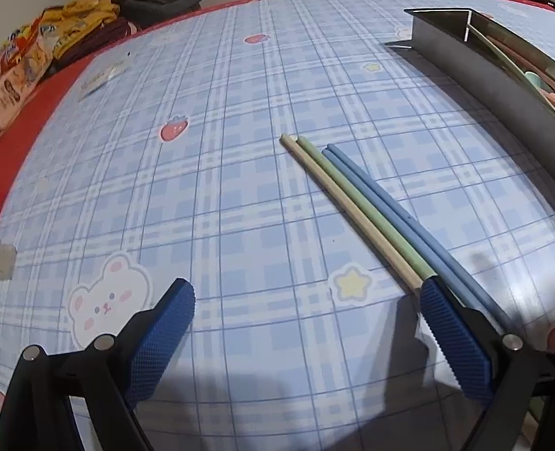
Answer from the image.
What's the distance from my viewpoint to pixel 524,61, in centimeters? 16.3 centimeters
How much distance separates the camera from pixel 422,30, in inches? 7.8 inches
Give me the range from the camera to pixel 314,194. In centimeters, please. 15.8 centimeters
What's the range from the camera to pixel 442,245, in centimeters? 12.8 centimeters
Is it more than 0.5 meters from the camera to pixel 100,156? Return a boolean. false
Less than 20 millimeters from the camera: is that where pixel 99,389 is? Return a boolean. false
